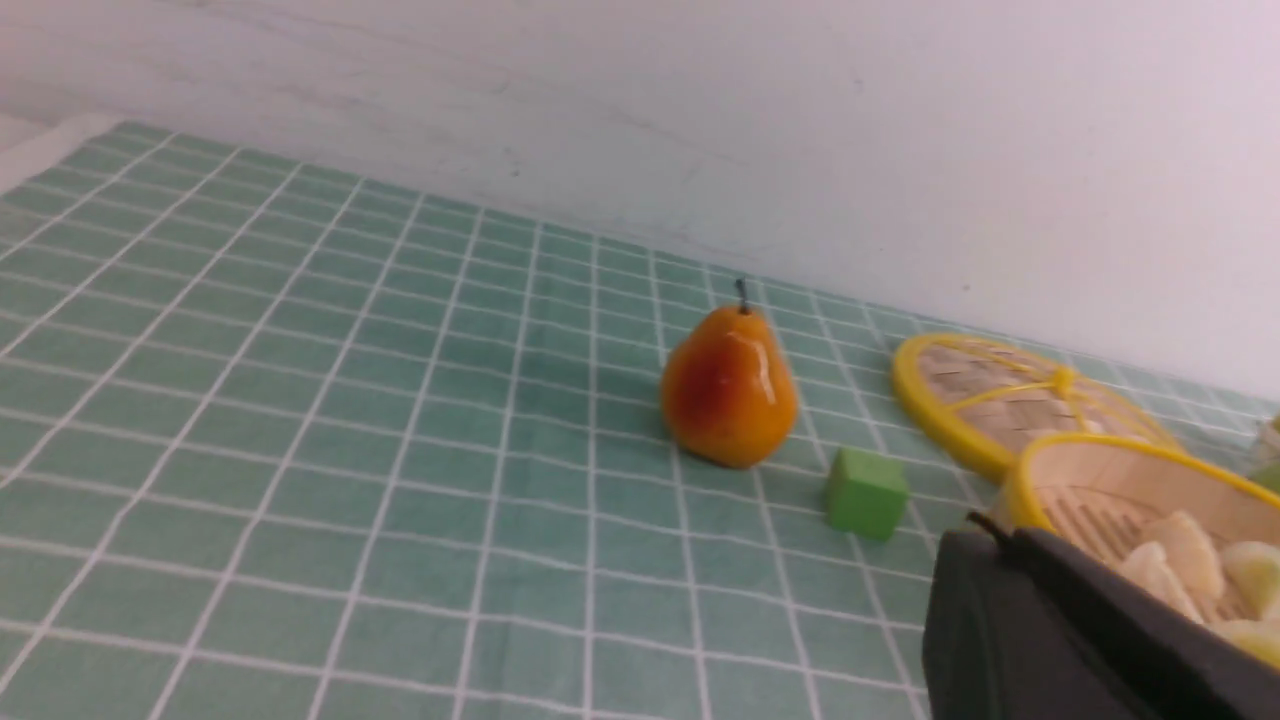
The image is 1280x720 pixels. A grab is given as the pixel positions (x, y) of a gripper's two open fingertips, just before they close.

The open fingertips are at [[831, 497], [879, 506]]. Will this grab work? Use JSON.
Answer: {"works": false, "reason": "too_narrow"}

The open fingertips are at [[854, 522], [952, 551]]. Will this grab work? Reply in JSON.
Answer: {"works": false, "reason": "finger_hits_object"}

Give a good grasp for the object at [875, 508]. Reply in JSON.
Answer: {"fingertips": [[791, 488], [919, 516]]}

